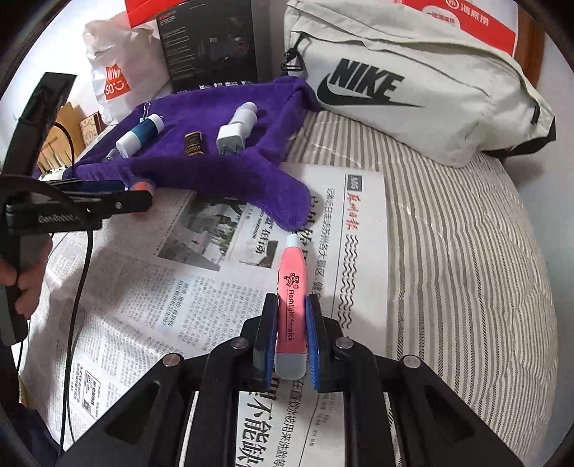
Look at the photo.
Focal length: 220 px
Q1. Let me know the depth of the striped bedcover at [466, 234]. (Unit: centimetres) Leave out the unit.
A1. 16

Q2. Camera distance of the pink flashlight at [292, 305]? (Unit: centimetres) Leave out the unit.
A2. 12

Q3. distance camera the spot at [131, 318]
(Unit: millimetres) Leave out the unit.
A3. 124

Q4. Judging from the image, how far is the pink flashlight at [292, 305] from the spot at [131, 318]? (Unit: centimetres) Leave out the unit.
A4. 12

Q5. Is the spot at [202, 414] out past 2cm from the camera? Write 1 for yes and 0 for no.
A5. 1

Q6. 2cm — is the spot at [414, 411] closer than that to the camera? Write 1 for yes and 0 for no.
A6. 0

